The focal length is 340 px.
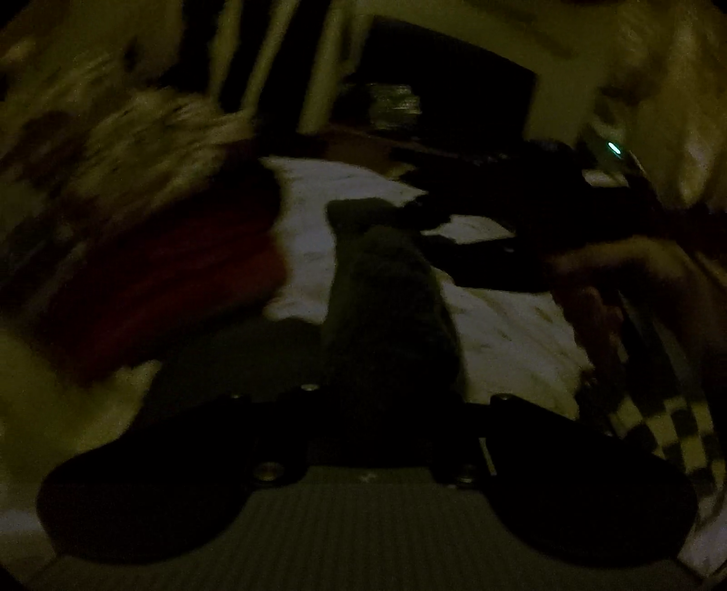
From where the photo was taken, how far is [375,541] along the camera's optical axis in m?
0.04

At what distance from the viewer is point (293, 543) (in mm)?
43

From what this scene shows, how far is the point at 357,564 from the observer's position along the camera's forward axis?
0.04 meters

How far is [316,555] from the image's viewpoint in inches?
1.63

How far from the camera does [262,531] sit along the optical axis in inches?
1.78

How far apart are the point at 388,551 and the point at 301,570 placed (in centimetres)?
1.4

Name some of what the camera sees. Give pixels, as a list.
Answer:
- pale bedsheet (318, 217)
- small dark garment (386, 299)
- checkered cloth (672, 437)

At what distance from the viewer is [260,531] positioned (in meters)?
0.04

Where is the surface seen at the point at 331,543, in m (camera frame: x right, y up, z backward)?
(-0.006, -0.041, -0.044)

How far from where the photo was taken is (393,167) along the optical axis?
1535mm

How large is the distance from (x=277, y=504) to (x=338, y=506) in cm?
1.1

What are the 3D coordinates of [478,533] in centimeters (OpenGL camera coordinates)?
(1.9, -4.2, -4.5)

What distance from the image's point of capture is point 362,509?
52 millimetres
